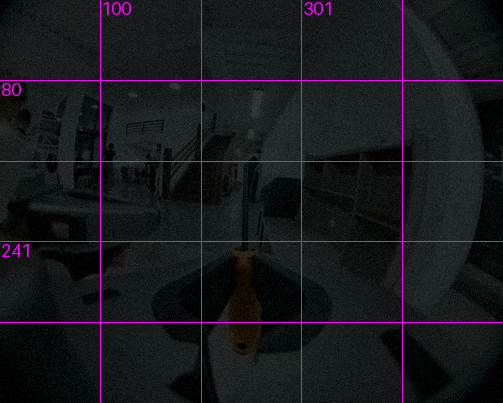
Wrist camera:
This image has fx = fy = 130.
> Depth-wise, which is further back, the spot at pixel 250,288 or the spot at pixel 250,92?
The spot at pixel 250,92.
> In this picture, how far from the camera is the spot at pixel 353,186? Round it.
2ft.
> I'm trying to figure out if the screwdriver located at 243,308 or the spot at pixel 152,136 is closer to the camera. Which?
The screwdriver located at 243,308.
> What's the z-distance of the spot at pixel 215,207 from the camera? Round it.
9ft.
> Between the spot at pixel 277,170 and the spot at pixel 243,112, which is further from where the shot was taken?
The spot at pixel 243,112.
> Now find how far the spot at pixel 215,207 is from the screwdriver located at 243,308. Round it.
9ft.
